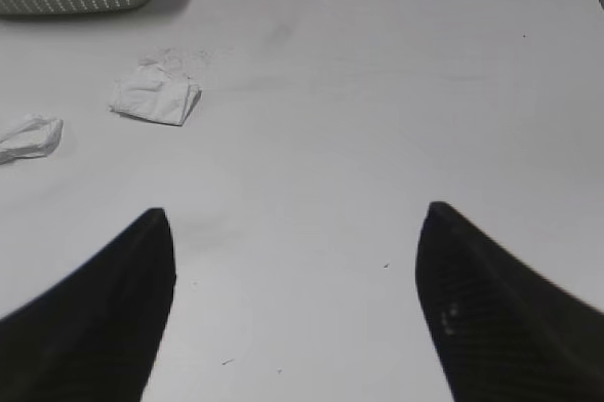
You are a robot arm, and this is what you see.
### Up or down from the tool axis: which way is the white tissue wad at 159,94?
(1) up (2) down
(2)

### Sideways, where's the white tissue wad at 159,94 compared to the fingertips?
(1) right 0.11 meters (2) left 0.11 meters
(2)

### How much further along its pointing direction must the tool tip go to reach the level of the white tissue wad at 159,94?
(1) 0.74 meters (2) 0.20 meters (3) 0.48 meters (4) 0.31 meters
(4)

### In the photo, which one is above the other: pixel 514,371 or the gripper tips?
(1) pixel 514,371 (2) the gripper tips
(2)

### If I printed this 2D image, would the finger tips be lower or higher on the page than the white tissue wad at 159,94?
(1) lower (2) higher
(1)

